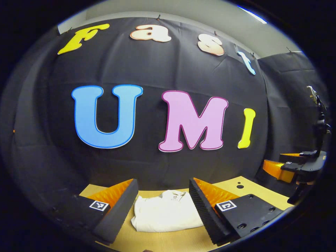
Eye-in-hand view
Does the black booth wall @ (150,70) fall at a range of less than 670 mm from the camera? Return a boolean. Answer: true
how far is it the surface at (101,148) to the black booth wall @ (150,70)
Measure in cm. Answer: 48.2 cm
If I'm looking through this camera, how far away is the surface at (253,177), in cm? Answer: 68.8 cm
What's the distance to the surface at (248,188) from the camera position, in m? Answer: 0.495 m
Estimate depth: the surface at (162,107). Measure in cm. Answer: 49.4 cm
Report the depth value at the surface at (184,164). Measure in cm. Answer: 55.2 cm
